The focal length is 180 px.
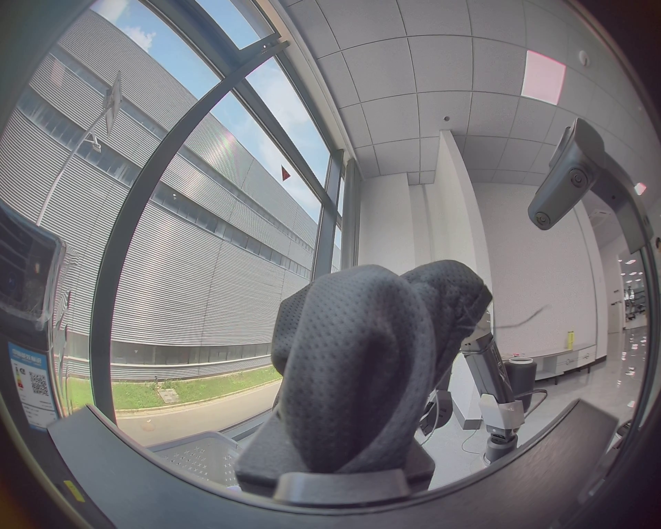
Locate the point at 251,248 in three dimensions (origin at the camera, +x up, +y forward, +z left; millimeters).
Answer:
(92, 951, 431)

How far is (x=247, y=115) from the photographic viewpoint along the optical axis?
2.785 feet

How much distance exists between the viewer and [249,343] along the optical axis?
2.944ft

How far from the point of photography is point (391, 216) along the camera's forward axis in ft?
7.107

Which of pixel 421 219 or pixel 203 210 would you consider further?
pixel 421 219

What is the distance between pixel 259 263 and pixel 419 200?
7.629 ft

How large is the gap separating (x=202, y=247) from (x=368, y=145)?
223.9cm

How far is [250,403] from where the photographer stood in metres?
0.819

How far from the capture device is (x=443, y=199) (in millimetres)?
1985

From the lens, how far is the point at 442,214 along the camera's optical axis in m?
2.025

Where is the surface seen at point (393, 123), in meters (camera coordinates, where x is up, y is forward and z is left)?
(1.634, 1.680, -0.750)

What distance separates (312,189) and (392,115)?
4.325 ft

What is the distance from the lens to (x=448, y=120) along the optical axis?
4.841ft

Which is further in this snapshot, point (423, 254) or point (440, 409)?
point (423, 254)

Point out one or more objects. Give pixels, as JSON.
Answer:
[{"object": "garment", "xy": [364, 357]}]

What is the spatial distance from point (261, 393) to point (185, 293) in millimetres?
741

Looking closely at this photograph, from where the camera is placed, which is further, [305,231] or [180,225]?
[305,231]

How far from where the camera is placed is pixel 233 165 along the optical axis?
80.1cm
